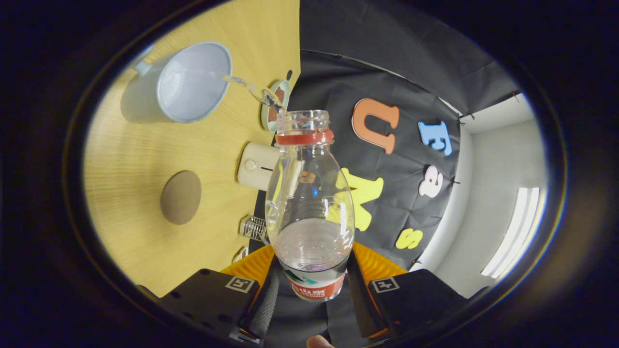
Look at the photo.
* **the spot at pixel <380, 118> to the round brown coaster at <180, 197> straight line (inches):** 39.0
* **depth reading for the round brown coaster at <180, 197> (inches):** 8.8
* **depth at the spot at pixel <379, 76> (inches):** 29.2
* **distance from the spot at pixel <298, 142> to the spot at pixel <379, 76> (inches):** 42.6
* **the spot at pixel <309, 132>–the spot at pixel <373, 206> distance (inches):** 34.7
